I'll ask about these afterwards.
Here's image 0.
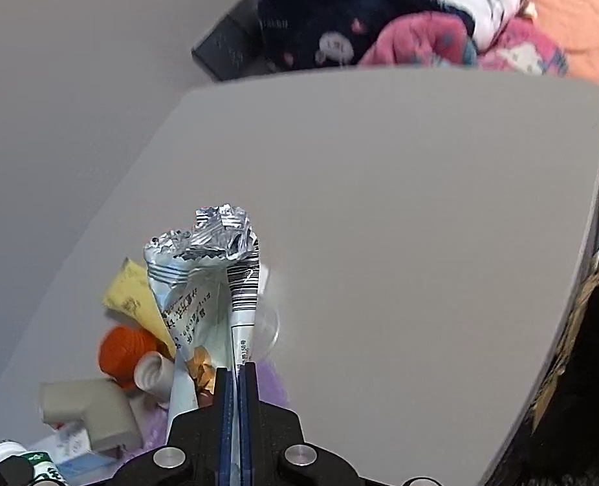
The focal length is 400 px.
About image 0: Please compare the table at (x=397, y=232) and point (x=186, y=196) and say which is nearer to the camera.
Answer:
The table at (x=397, y=232).
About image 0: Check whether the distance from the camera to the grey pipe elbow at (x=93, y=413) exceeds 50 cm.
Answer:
Nope.
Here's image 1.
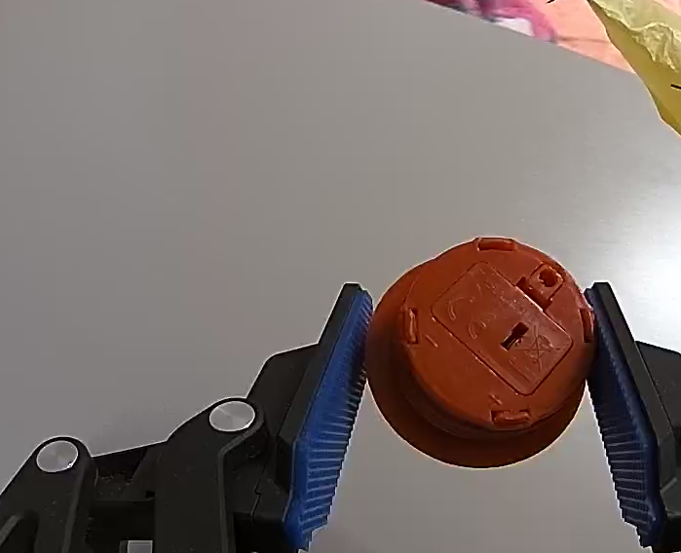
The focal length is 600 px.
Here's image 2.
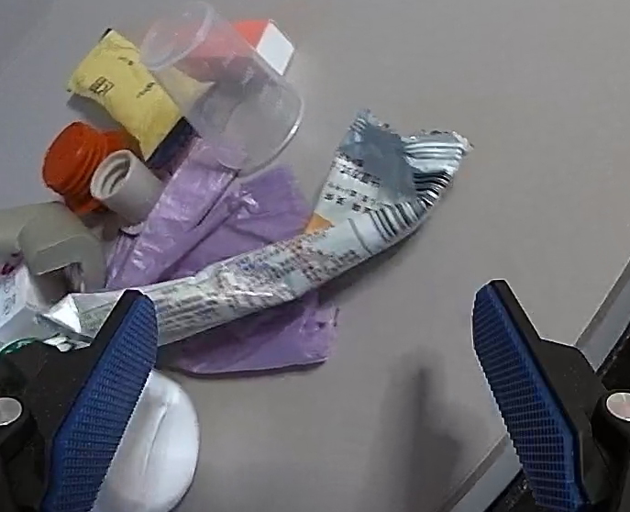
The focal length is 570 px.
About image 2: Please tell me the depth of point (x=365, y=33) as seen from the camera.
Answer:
21.3 cm.
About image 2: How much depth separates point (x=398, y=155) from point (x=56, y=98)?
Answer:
18.1 cm.
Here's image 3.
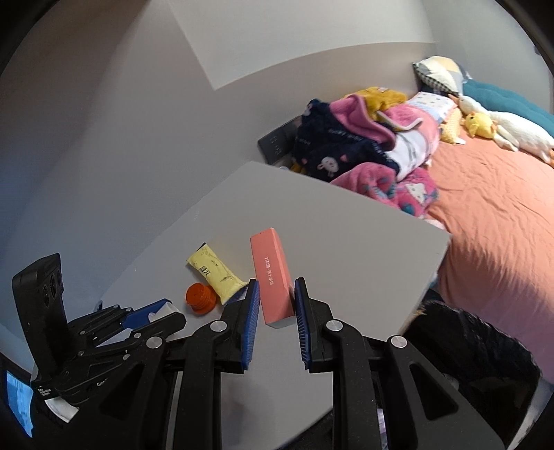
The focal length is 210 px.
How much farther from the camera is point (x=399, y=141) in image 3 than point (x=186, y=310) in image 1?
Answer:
25.8 cm.
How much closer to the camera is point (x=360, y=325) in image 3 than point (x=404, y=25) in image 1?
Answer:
15.7 cm.
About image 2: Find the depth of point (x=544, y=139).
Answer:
15.8 cm.
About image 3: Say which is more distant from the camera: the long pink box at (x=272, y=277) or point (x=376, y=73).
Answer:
Point (x=376, y=73).
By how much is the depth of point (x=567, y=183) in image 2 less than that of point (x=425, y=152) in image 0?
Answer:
7.6 cm.
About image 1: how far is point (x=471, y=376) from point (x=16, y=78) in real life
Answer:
33.6 cm.
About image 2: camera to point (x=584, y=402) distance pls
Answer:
8.0 cm.
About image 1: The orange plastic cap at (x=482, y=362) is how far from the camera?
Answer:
9.8 cm.
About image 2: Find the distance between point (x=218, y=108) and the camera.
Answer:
19.5 cm.
